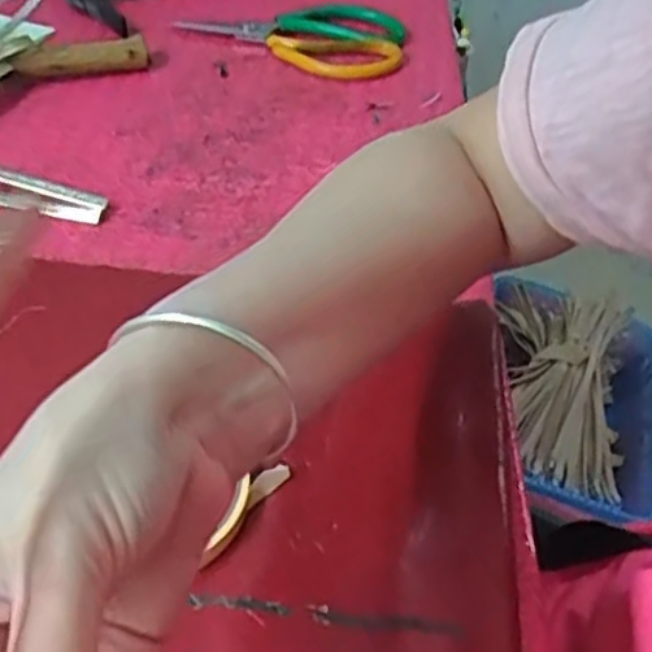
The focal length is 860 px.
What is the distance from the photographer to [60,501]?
0.183m

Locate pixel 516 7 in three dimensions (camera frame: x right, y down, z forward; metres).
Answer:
(0.339, -0.568, 1.517)

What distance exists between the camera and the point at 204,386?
8.90 inches

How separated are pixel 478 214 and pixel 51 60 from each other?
1.307ft

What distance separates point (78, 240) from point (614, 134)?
0.321m

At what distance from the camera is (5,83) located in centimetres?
59.6

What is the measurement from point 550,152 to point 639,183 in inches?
1.30

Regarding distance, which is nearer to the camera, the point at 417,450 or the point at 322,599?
the point at 322,599

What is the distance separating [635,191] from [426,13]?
462 mm

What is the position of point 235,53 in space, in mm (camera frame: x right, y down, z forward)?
(-69, -208, 658)

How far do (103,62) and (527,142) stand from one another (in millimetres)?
412

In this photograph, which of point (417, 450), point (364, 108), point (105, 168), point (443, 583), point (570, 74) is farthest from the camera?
point (364, 108)

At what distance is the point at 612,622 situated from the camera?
44.1 cm

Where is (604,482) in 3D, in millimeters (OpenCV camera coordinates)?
(363, 204, 1107)

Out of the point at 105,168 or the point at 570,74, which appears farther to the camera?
the point at 105,168

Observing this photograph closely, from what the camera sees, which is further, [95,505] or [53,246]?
[53,246]

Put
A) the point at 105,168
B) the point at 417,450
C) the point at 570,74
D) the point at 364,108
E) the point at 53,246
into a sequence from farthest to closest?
the point at 364,108, the point at 105,168, the point at 53,246, the point at 417,450, the point at 570,74

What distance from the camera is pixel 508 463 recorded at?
0.381 meters

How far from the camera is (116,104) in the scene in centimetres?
60.3

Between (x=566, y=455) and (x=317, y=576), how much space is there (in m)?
0.819

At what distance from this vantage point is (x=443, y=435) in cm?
37.8

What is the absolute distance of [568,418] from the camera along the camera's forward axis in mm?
1093

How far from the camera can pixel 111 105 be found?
1.971 ft
